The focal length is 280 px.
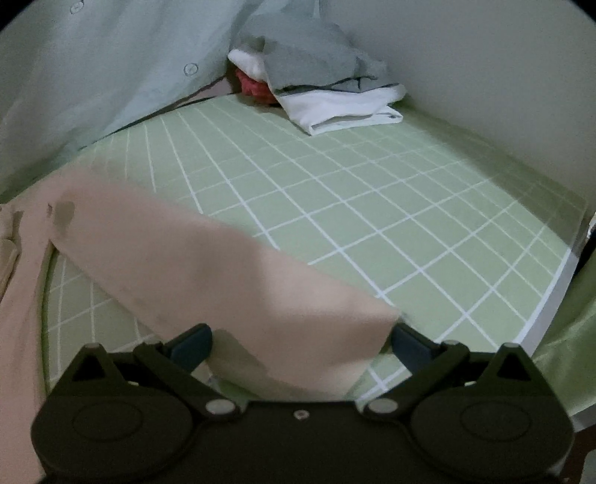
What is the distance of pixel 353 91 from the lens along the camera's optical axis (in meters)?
0.36

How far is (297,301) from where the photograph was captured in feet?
0.52

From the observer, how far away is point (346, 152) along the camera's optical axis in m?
0.30

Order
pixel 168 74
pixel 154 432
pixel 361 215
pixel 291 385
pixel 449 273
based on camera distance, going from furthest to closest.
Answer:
pixel 168 74 > pixel 361 215 > pixel 449 273 > pixel 291 385 > pixel 154 432

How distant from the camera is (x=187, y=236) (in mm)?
203

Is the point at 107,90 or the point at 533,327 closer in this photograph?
the point at 533,327

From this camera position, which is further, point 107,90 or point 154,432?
point 107,90

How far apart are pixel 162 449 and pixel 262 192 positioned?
230 mm

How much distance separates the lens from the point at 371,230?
20.8 centimetres

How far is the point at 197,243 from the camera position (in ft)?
0.65

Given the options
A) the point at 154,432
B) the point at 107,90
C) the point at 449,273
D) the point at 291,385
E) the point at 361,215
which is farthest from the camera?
the point at 107,90

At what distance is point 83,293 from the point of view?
170 mm

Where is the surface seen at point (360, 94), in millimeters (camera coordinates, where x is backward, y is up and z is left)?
(-359, 246, -82)

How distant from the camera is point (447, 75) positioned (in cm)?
34.2

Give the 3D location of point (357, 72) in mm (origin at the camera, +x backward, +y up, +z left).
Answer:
(-344, 280, -78)

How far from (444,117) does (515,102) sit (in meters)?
0.15

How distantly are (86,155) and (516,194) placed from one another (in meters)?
0.69

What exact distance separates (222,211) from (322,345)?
14.6cm

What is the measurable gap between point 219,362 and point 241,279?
0.06 metres

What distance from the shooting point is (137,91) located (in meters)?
0.40

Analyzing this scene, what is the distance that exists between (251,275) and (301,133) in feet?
0.81

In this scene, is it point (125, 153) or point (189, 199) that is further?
point (125, 153)

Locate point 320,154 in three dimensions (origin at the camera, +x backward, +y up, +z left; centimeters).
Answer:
(-29.6, 11.7, -1.7)
